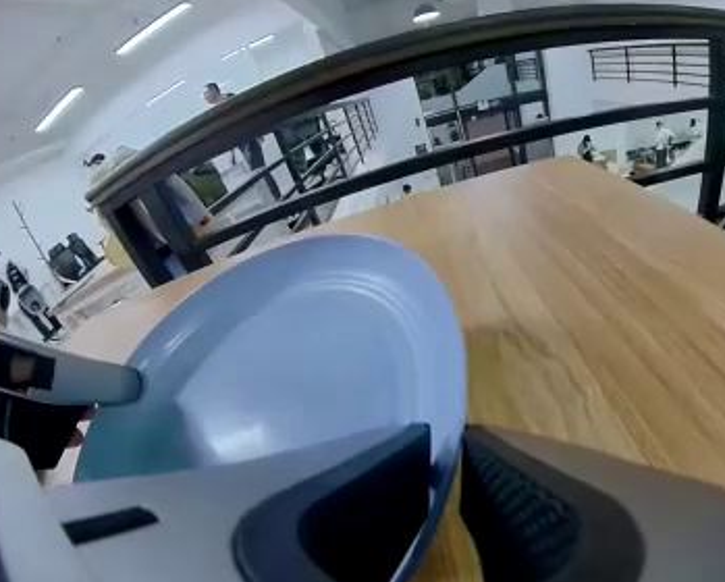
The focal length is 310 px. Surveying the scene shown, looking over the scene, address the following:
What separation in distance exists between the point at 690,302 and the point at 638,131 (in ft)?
23.742

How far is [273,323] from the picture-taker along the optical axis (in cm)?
21.3

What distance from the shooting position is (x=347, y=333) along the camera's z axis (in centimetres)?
17.8

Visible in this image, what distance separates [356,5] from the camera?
13.970 feet

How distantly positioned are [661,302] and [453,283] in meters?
0.172

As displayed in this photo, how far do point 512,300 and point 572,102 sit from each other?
763.8 cm

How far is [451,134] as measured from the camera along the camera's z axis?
6193mm

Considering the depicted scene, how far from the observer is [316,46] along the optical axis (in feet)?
12.619

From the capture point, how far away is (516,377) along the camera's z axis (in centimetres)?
17.4

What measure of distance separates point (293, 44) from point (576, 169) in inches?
198.22

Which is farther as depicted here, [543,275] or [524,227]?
[524,227]

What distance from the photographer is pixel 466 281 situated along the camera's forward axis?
268 millimetres

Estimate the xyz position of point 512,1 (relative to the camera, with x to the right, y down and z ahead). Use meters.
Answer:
(2.370, -5.334, 3.903)

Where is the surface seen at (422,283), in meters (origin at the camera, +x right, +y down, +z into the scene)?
(0.029, -0.003, 0.150)

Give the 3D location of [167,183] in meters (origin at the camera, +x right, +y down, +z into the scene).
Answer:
(-0.451, -0.230, 0.667)

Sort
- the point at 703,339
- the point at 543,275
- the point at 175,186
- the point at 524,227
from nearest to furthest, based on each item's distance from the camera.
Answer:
the point at 703,339, the point at 543,275, the point at 524,227, the point at 175,186

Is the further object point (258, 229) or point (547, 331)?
point (258, 229)

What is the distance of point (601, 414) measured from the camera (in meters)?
0.130

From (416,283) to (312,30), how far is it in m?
5.126

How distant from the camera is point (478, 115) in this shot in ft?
19.290

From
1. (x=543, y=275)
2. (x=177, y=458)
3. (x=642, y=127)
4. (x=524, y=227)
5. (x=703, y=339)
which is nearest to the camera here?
(x=703, y=339)

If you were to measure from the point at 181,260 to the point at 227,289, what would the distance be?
62.3cm

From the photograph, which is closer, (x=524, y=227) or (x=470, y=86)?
(x=524, y=227)
